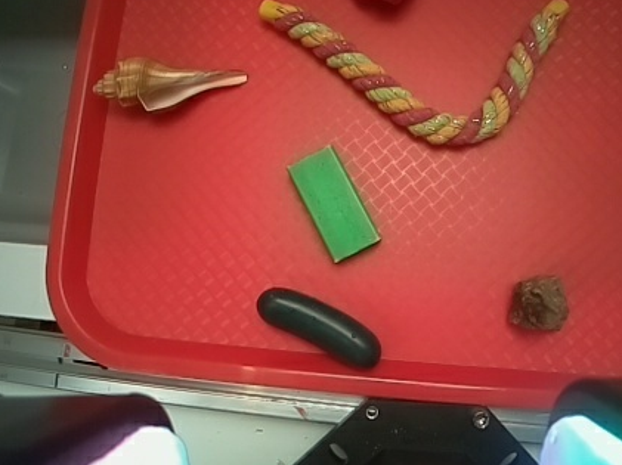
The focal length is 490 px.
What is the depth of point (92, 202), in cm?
30.0
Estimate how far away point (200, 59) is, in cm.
30.4
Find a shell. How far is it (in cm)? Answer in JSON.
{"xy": [164, 84], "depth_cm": 28.3}
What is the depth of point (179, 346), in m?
0.287
